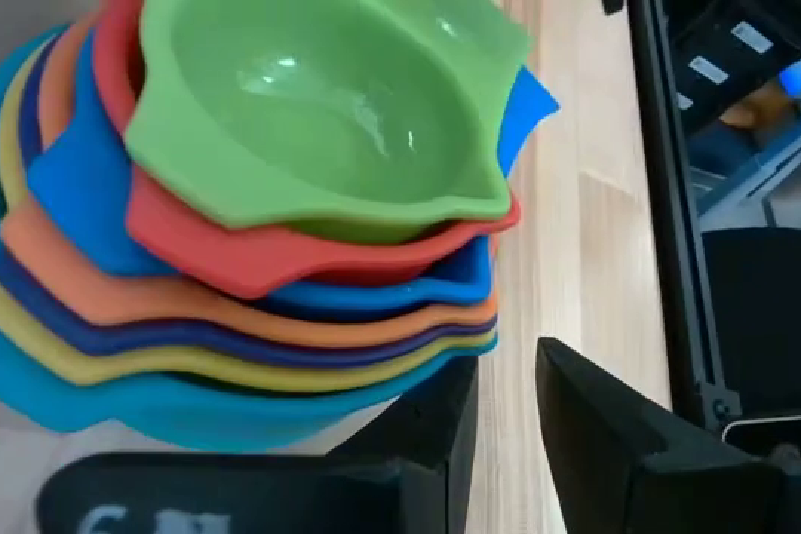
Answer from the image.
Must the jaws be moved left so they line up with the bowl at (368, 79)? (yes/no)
yes
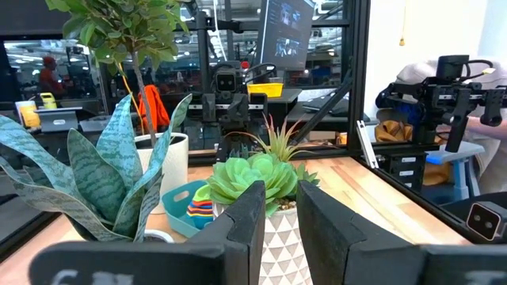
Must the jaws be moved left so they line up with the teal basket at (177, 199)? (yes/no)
yes
